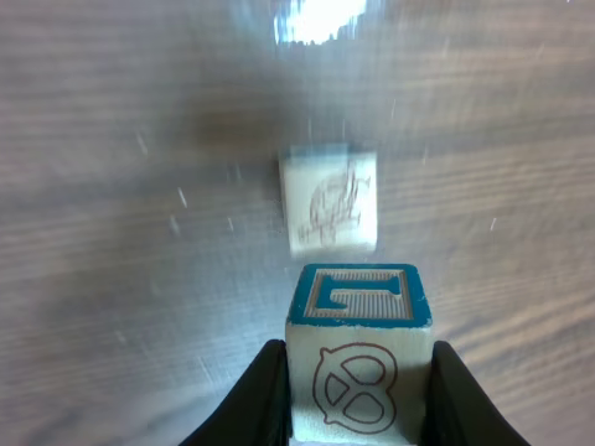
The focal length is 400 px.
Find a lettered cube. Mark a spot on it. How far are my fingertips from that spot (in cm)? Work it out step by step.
Where the fingertips would meet: at (343, 366), depth: about 9.5 cm
Lettered cube: at (358, 326), depth: about 8.1 cm
Ahead = object depth - fingertip depth = 8.1 - 9.5 = -1.4 cm
Right of the fingertips: about 0.3 cm
Down from the fingertips: about -1.3 cm
Distance = sqrt(ahead^2 + right^2 + down^2) = sqrt((-1.4)^2 + 0.3^2 + (-1.3)^2) = 1.9 cm
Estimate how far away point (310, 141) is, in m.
0.152
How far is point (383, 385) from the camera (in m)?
0.083
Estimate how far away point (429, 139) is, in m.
0.162
